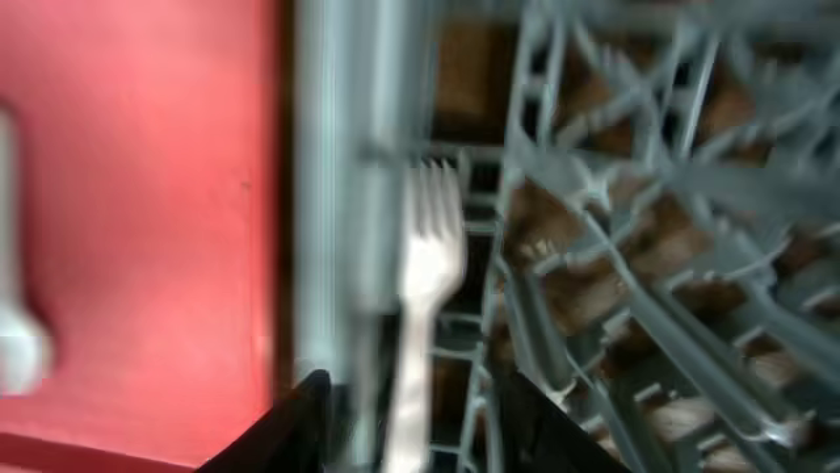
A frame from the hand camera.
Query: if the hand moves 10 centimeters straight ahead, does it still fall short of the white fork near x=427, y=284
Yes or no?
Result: no
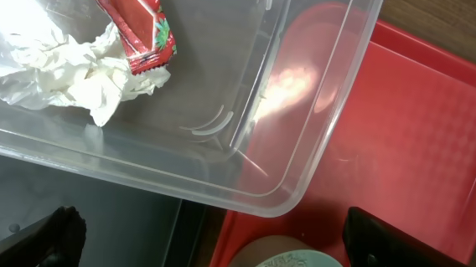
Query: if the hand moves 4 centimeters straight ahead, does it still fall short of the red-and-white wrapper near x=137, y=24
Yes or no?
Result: yes
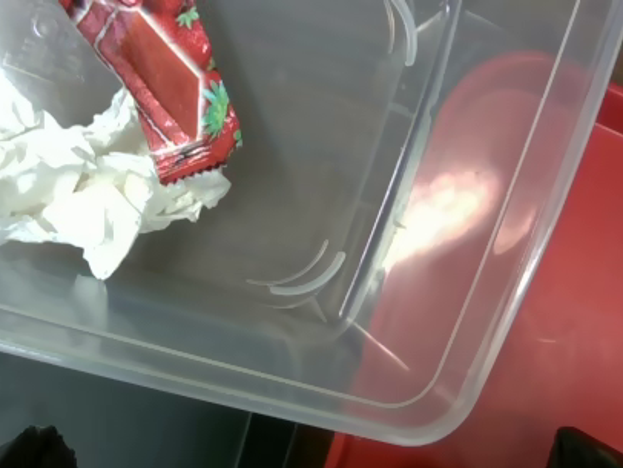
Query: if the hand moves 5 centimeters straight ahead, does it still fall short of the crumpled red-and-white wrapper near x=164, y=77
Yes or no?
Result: yes
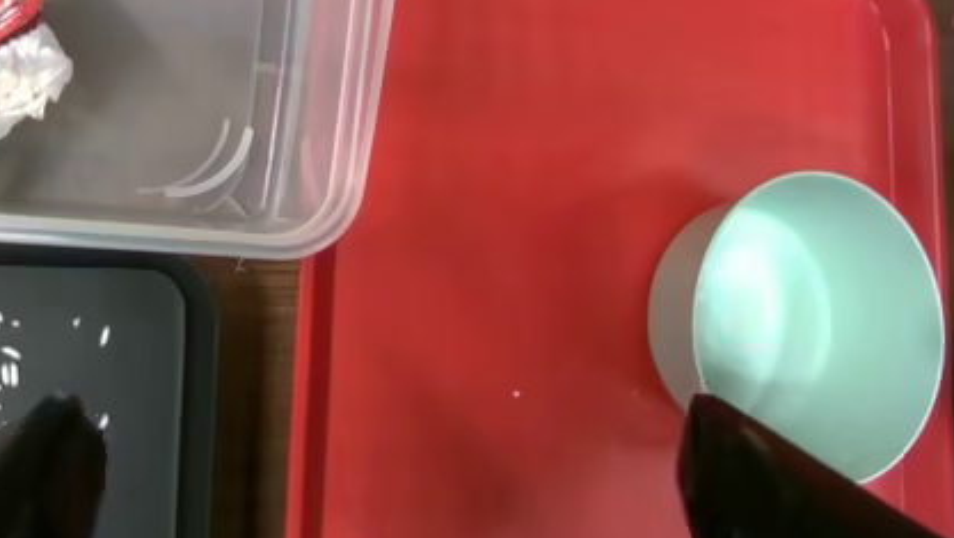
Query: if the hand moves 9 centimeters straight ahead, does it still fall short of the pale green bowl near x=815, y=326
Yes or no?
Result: yes
